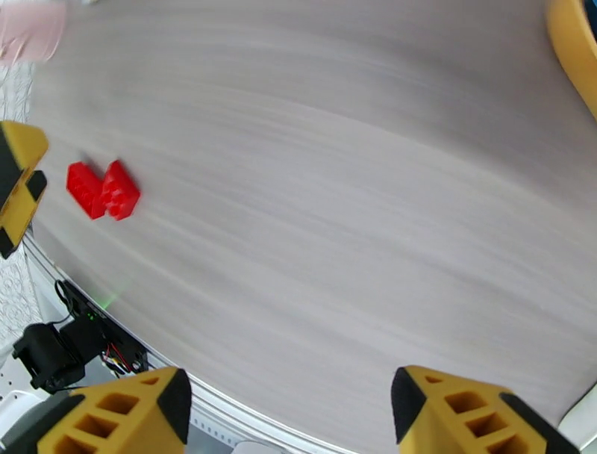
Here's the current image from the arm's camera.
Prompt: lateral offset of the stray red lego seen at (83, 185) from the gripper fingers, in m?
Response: left 0.219 meters

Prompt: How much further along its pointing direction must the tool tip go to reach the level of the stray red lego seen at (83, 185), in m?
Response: 0.195 meters

